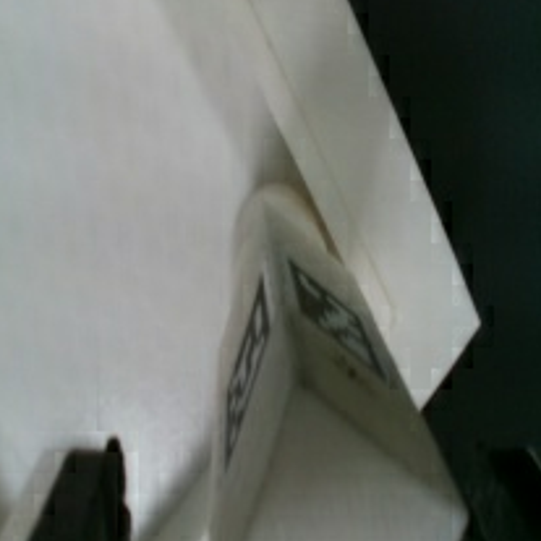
Input: What is the distance between the camera and the spot at (299, 108)? I need it in inches. Just the number.
Output: 4.7
Input: Distance from the spot at (84, 74) to the spot at (150, 333)? I need it in inches. Just the number.
Output: 2.2
Input: Tell me the distance from the viewpoint to the spot at (150, 333). I need it in inches. Just the number.
Output: 6.1
